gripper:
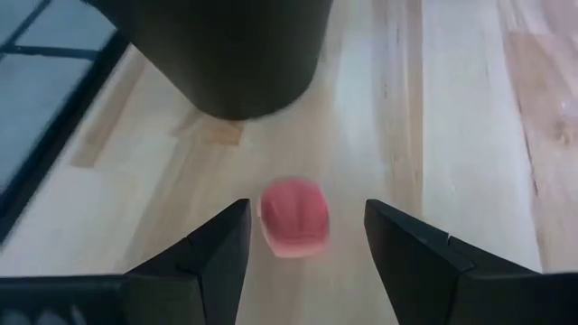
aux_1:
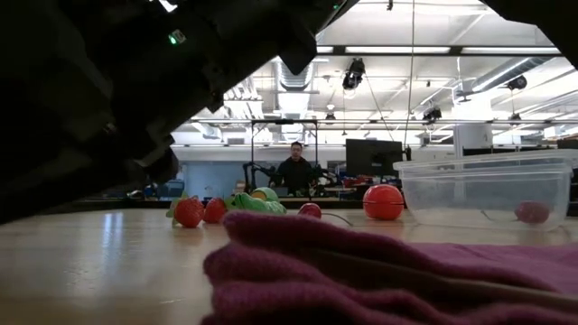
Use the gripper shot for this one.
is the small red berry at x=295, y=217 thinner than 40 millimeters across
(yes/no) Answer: Yes.
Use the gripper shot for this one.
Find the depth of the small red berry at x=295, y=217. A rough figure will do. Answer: Around 116 millimeters.
